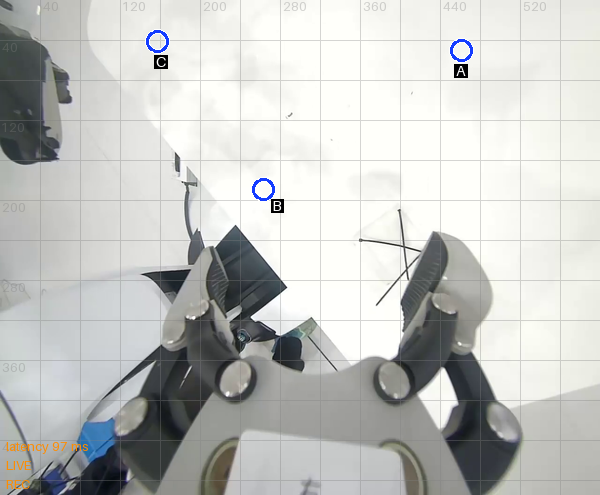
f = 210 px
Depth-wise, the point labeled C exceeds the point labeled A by 0.14 meters.
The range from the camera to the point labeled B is 0.36 meters.
